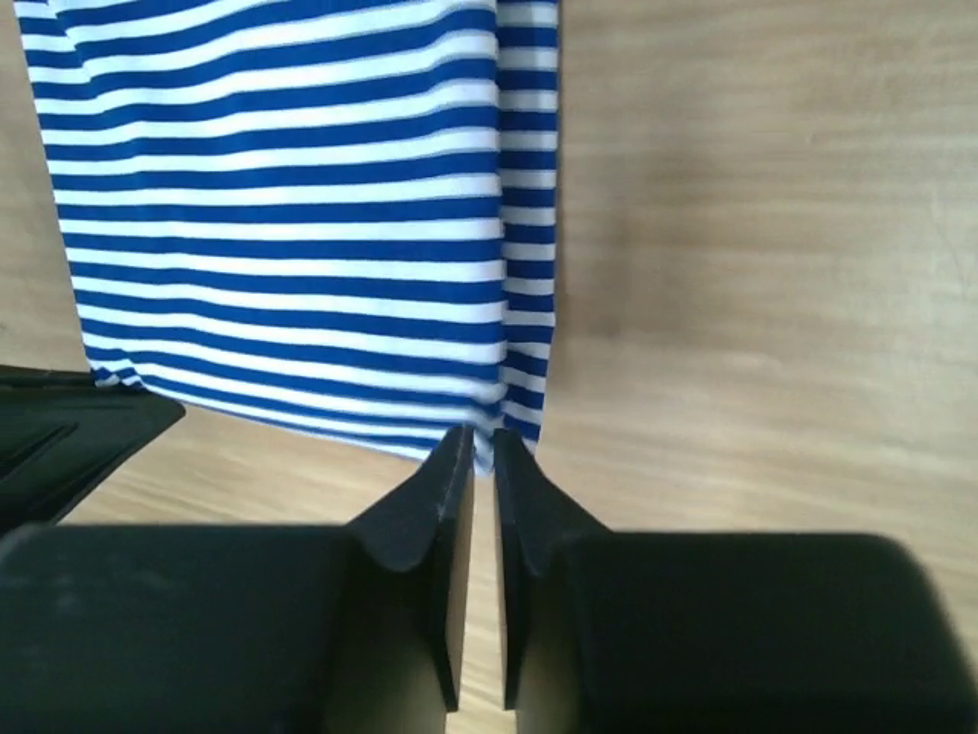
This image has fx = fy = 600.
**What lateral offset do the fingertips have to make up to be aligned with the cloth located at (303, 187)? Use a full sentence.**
To be in line with the cloth located at (303, 187), the fingertips should slide 5.3 centimetres to the left.

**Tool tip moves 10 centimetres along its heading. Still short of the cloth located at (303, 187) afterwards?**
no

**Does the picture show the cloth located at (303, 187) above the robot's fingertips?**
Yes.

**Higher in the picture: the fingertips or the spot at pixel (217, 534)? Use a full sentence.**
The fingertips are higher in the picture.

